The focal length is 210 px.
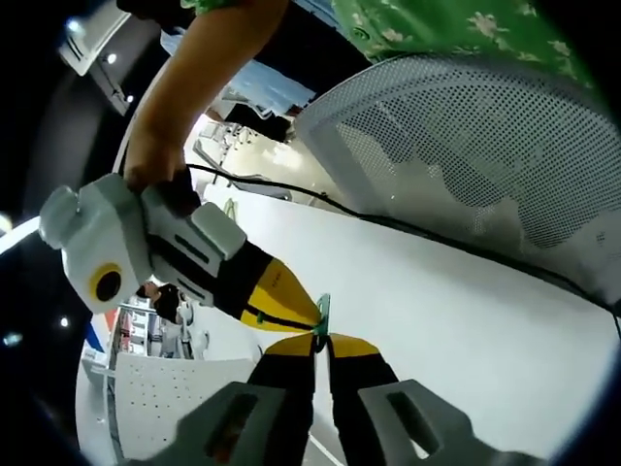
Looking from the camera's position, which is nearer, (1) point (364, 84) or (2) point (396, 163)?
(1) point (364, 84)

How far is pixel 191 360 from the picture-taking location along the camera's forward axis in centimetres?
35.8

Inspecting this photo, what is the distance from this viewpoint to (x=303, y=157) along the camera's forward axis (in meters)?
2.086

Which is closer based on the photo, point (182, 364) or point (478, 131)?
point (478, 131)

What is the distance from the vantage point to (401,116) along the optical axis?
5.82 inches

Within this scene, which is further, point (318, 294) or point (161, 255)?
point (318, 294)

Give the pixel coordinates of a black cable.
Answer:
(408,227)

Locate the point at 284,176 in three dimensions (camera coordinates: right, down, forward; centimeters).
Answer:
(-37.7, -72.0, 228.6)

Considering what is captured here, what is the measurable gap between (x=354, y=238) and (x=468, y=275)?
0.595ft

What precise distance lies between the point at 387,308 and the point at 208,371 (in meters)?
0.423

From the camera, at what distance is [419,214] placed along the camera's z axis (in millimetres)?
239

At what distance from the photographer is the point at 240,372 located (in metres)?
0.401

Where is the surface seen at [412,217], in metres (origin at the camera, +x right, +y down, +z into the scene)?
(0.128, -0.027, 0.252)

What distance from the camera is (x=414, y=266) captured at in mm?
237

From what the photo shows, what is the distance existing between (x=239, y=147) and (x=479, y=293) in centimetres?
487.8

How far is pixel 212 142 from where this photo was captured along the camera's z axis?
4.320m

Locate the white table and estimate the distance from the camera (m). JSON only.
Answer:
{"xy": [466, 320], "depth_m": 0.172}

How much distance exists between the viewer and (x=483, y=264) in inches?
6.74

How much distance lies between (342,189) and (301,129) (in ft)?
0.346
